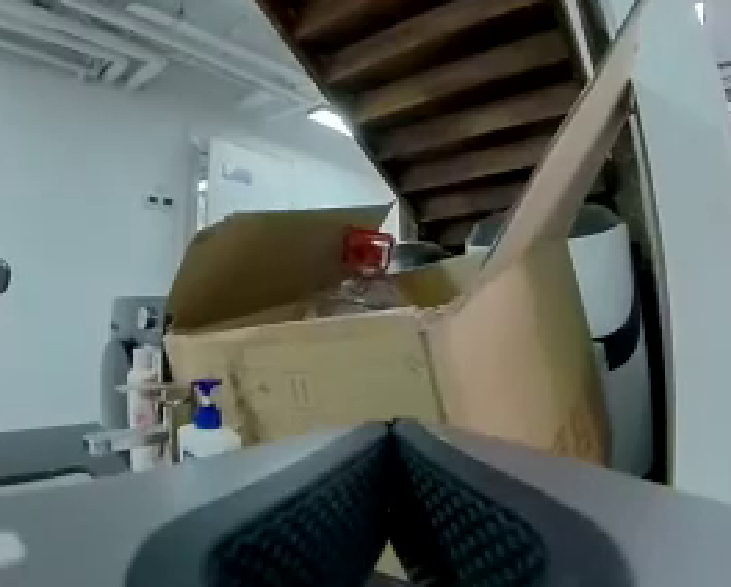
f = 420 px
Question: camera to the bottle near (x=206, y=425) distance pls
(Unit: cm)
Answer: It's about 46.8 centimeters away.

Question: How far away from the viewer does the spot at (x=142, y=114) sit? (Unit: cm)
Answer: The camera is 247.6 centimeters from the spot at (x=142, y=114).

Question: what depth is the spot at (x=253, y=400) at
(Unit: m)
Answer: 0.480 meters or so.

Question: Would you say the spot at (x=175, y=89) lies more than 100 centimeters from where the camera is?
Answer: yes

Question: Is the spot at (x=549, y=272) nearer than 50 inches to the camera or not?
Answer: yes

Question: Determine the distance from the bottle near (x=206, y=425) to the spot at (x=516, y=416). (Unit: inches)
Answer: My estimate is 13.2 inches.

